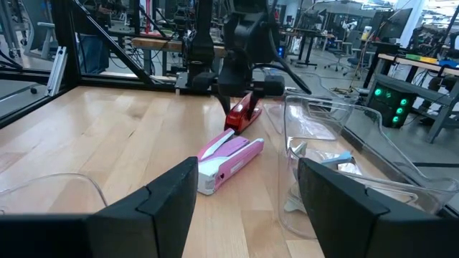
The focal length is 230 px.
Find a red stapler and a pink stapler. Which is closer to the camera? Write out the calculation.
Red stapler: at (244, 113), depth: about 51.2 cm
Pink stapler: at (226, 153), depth: about 37.5 cm
Comparison: 37.5 < 51.2
Answer: pink stapler
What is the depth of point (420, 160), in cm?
223.7
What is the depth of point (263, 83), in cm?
43.5
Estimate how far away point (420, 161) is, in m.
2.21
